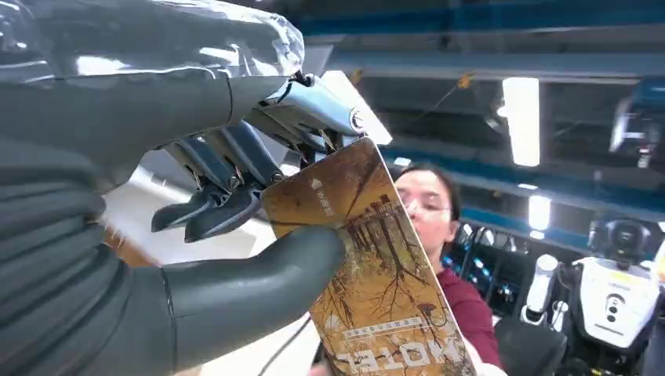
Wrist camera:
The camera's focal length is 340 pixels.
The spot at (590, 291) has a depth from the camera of 5 ft.
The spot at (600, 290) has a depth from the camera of 5 ft.
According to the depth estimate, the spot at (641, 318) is 4 ft from the camera.
